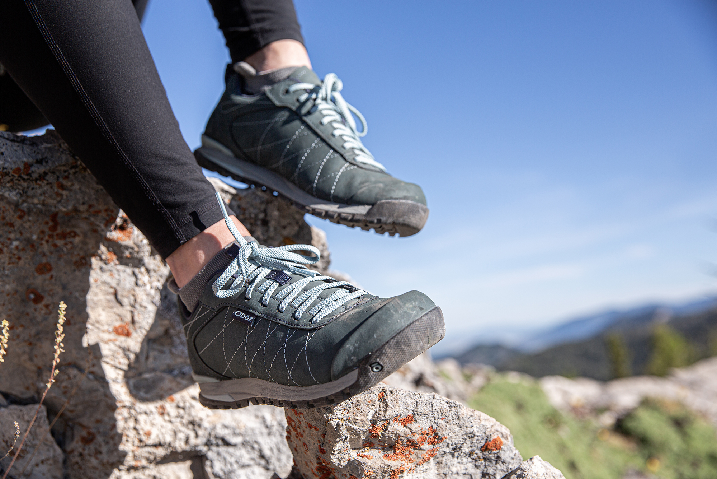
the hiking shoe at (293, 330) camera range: 18 inches.
